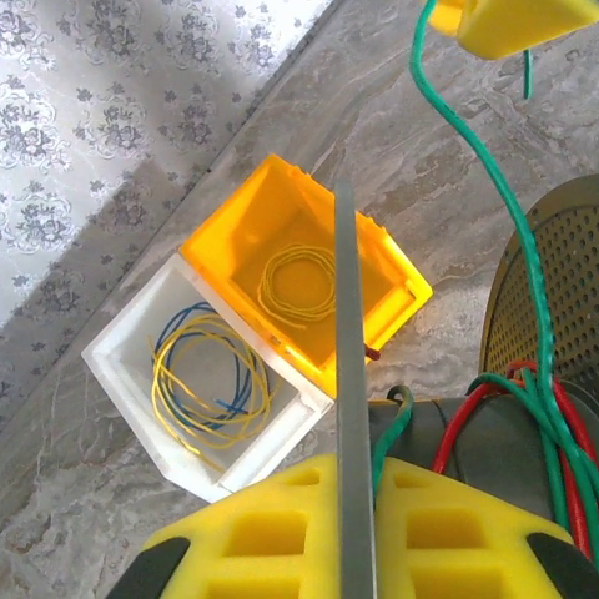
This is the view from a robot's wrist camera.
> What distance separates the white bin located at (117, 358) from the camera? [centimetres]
The depth is 42.7 centimetres.
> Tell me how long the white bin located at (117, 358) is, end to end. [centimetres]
18.6 centimetres, roughly.
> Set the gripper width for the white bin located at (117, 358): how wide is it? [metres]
Somewhere near 0.121 metres.
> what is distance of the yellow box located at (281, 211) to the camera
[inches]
I'd estimate 18.7 inches.
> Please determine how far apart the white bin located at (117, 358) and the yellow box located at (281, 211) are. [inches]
The distance is about 7.9 inches.
